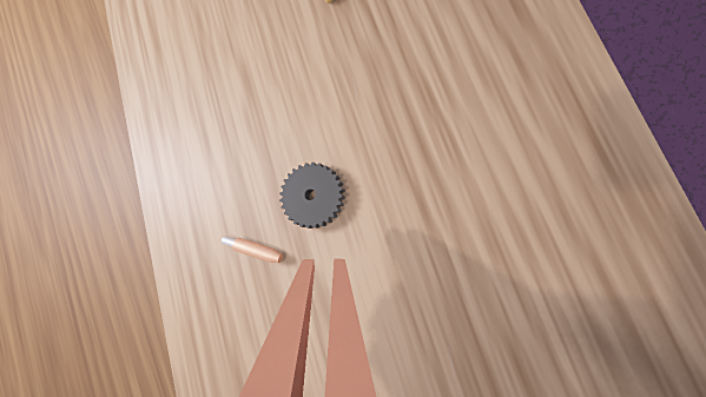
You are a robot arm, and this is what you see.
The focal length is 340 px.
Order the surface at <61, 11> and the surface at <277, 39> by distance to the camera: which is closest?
The surface at <277, 39>.
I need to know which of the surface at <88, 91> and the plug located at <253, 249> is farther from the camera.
The surface at <88, 91>.
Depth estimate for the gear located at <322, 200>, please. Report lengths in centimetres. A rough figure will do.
21 cm.
